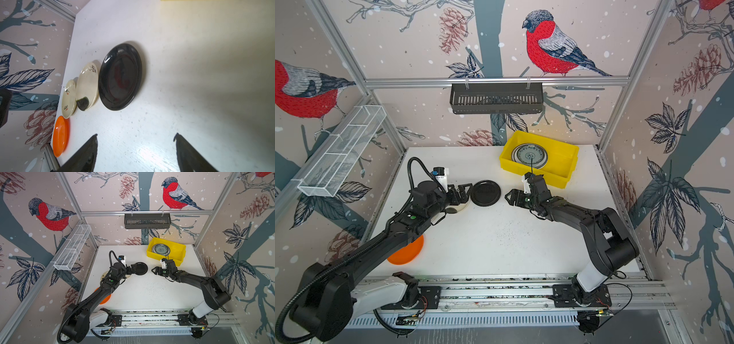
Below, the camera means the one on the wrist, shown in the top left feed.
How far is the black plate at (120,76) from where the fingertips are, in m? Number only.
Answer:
0.17
